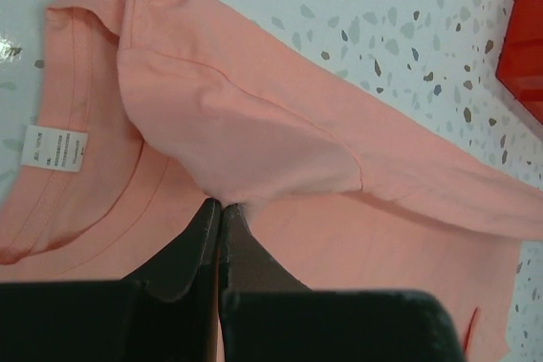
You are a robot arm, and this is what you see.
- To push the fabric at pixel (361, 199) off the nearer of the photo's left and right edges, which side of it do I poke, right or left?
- left
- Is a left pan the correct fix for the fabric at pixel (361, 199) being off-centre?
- no
